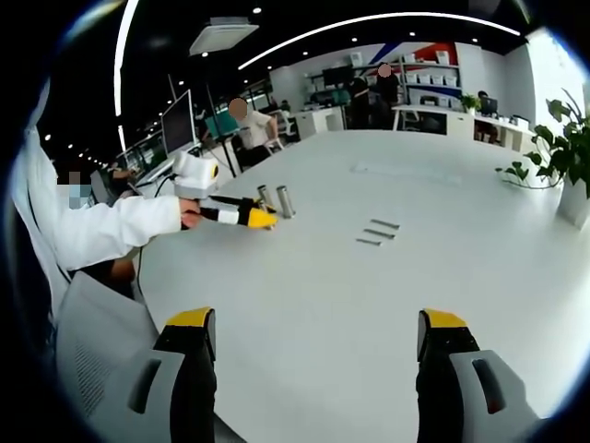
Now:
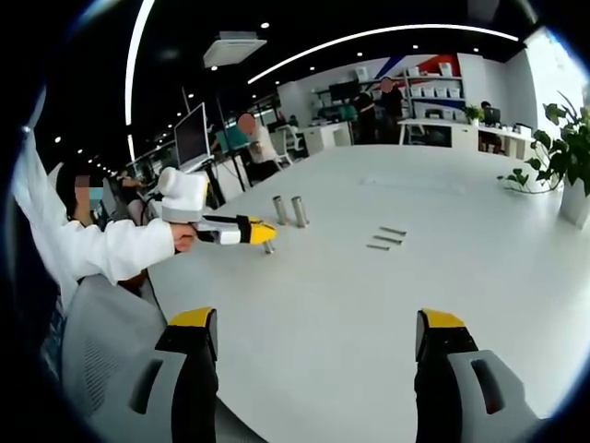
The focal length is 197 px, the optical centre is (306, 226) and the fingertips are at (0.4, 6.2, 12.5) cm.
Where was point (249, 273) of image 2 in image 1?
[239, 262]
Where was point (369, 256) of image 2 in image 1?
[361, 250]
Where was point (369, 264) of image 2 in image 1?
[361, 259]
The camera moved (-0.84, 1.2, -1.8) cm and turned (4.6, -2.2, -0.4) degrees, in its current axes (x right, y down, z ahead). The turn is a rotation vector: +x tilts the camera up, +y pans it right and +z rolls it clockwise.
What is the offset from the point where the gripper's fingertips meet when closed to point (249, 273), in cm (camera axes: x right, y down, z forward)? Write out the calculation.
In image 1: (239, 262)
Lens distortion: small
Without the rotation = (239, 262) rotated by (-4.6, 2.2, 0.4) degrees = (246, 278)
Shift in y = 278 - 273 = 5 px, too small to triangulate
Estimated depth ≈ 32.1 cm
Right of the camera ≈ -9.7 cm
Down from the camera ≈ 8.1 cm
From the fingertips = (right, down, depth) - fingertips = (-9.7, 8.1, 32.1) - (0.4, 6.2, 12.5) = (-10.1, 1.9, 19.6) cm
Is that point where the fingertips would close? no
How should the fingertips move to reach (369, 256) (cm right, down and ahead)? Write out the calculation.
In image 1: (361, 250)
Lens distortion: small
Without the rotation = (361, 250) rotated by (-4.6, 2.2, 0.4) degrees = (370, 267)
Shift in y = 267 - 256 = 11 px
Pixels from centre = 267 - 226 = 41 px
Depth = (focal length * move down - pixels from centre * move ahead) / shift = (197 * 1.2 - 41 * (-1.8)) / 11 = (236.4 - (-73.8)) / 11 = 310.2 / 11 = 28.2 cm
Right of the camera ≈ 9.5 cm
Down from the camera ≈ 4.6 cm
From the fingertips = (right, down, depth) - fingertips = (9.5, 4.6, 28.2) - (0.4, 6.2, 12.5) = (9.1, -1.6, 15.7) cm
Is that point where the fingertips would close? no
